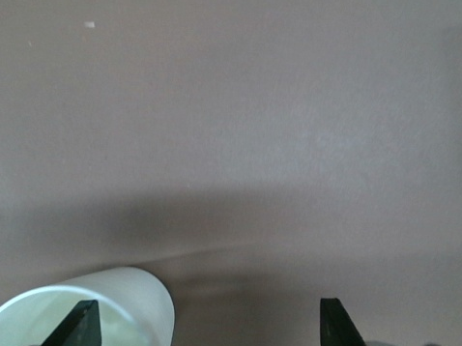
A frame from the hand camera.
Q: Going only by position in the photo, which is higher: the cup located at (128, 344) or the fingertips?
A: In the photo, the fingertips appear higher than the cup located at (128, 344).
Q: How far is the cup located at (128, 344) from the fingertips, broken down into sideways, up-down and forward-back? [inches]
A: The fingertips need to go 2.0 in to the left, 1.9 in down and 1.8 in forward.
